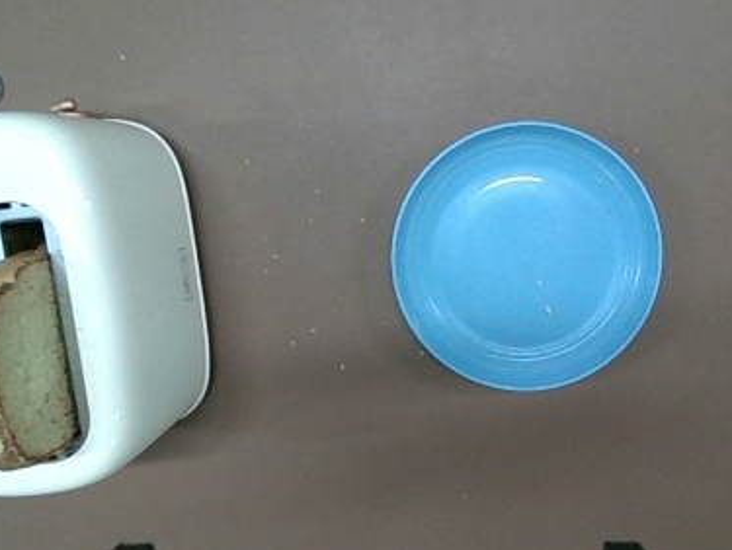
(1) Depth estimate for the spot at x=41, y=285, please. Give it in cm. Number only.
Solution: 42.7
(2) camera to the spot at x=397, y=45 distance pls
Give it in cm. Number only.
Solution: 55.9
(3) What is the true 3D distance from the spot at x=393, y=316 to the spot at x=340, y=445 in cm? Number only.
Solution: 11.2
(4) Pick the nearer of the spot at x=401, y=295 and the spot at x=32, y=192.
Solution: spot at x=32, y=192
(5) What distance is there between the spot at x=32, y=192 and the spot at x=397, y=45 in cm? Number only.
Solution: 27.2
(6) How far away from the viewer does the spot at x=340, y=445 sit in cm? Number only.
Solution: 60.4
